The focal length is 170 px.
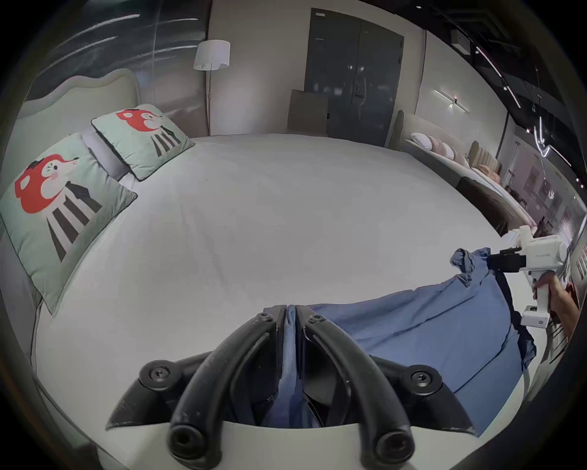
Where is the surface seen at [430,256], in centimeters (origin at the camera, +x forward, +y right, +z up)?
(28.8, 28.5, -4.6)

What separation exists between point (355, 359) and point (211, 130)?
9.082 feet

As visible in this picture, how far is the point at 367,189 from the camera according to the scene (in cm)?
46.7

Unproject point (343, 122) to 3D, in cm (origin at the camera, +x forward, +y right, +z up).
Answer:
(218.8, 73.7, 168.3)

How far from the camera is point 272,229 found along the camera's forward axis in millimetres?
310

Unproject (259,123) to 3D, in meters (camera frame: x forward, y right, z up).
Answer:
(2.075, -0.477, 1.554)

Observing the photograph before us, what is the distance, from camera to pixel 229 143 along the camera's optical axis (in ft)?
2.445

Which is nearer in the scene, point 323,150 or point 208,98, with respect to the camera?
point 323,150

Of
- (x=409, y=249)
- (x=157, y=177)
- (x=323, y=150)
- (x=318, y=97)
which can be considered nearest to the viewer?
(x=409, y=249)

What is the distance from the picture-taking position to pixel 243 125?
2060 millimetres

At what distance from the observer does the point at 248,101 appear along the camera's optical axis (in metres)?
1.844

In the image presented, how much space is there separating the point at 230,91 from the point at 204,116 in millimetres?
491

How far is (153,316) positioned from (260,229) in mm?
227

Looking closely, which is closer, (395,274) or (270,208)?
(395,274)

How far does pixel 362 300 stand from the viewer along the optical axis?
21.9 centimetres

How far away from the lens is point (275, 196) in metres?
0.392

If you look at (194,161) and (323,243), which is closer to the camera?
(323,243)

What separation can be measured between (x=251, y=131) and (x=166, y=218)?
91.95 inches

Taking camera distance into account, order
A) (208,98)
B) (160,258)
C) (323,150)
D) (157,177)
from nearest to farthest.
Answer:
(160,258)
(157,177)
(323,150)
(208,98)

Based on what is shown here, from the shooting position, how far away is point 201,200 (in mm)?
367

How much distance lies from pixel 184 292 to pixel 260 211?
0.212m

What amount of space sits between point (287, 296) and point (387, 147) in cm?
319.8

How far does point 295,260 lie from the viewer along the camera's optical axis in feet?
0.868
